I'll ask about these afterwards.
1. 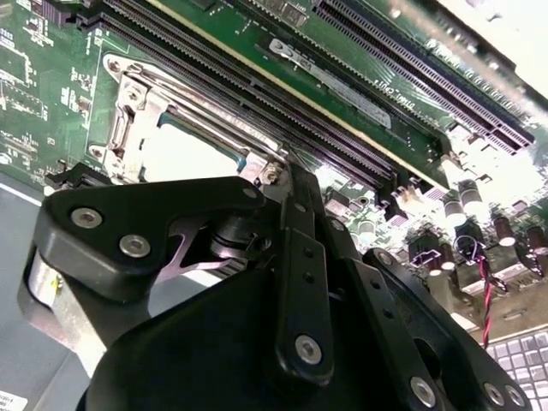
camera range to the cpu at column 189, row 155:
0.157 metres
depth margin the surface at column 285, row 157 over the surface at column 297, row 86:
0.051 metres
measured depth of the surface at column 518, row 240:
0.155 metres
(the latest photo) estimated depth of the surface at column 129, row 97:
0.143 metres
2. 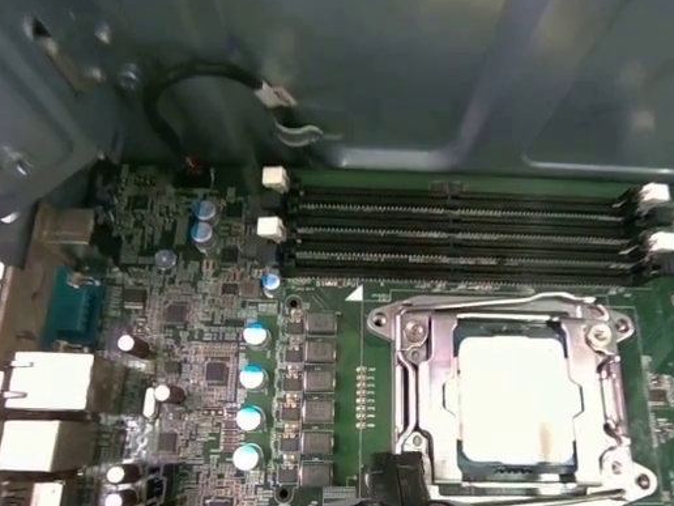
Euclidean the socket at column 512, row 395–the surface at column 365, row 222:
0.084 metres
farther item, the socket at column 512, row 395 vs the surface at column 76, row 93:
The socket at column 512, row 395
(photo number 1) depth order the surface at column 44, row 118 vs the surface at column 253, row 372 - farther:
The surface at column 44, row 118
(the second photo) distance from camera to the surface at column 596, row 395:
0.177 metres
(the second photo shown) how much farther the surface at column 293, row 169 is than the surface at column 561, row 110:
0.039 metres
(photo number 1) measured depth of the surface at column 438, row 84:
0.109 metres
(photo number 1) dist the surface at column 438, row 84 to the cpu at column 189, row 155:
0.105 metres
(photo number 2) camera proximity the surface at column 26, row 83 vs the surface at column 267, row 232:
The surface at column 26, row 83
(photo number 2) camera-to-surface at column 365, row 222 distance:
0.203 metres
